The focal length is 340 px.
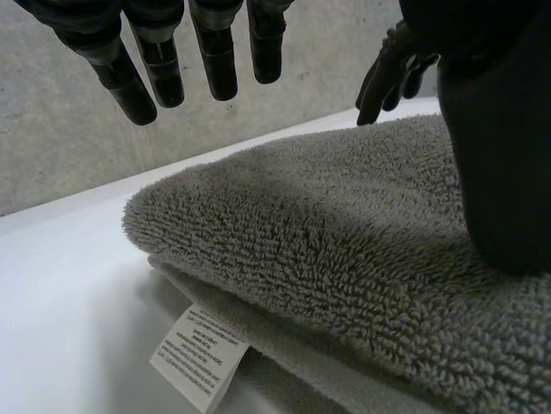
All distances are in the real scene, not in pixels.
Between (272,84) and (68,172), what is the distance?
44.8 centimetres

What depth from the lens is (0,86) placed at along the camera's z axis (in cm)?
50.5

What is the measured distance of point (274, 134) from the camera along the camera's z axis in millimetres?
758

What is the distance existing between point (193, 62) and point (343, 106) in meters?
0.41

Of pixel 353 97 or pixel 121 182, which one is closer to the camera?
pixel 121 182

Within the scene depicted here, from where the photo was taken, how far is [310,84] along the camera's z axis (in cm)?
81.6

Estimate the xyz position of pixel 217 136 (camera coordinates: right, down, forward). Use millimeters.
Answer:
(-124, -153, 710)

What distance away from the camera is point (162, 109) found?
636 mm

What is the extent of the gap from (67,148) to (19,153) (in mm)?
67

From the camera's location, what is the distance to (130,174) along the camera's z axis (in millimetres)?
628

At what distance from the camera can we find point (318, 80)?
0.83 meters

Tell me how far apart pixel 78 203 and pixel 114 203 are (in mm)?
81

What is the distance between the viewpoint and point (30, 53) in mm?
516

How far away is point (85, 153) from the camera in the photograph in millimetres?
582

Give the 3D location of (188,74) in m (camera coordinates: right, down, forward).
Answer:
(-0.170, -0.262, 0.653)

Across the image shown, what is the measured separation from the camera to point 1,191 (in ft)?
1.73

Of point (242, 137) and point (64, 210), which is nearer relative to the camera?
point (64, 210)

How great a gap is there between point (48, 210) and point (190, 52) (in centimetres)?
38.1

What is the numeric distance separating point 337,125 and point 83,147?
491mm

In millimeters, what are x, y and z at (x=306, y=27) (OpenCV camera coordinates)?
(71, -422, 778)

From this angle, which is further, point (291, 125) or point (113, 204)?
point (291, 125)
